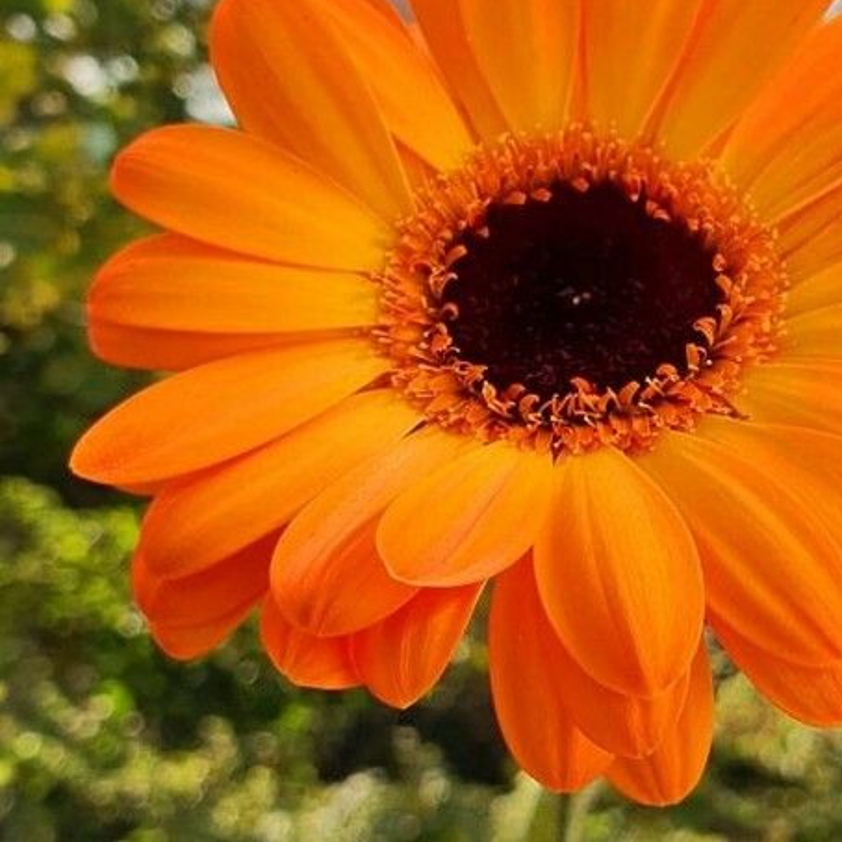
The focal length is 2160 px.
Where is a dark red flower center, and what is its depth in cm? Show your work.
Location: (579, 290)
Endpoints: (446, 301), (713, 279)
Apparent size = √((713 - 446)² + (301 - 279)²) = 268 px
Physical size ≈ 2.9 cm
Distance from the camera = focal length · physical size / apparent size = 2160 · 2.9 / 268 = 23.4 cm
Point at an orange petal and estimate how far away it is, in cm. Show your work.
Location: (223, 408)
Endpoints: (71, 464), (375, 357)
Apparent size = √((375 - 71)² + (464 - 357)²) = 322 px
Physical size ≈ 2.9 cm
Distance from the camera = focal length · physical size / apparent size = 2160 · 2.9 / 322 = 19.5 cm
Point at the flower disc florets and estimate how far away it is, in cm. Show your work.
Location: (577, 295)
Endpoints: (384, 306), (781, 280)
Apparent size = √((781 - 384)² + (306 - 280)²) = 398 px
Physical size ≈ 4.2 cm
Distance from the camera = focal length · physical size / apparent size = 2160 · 4.2 / 398 = 22.8 cm
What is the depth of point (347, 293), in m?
0.226
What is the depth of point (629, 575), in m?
0.189
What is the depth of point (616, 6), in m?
0.217
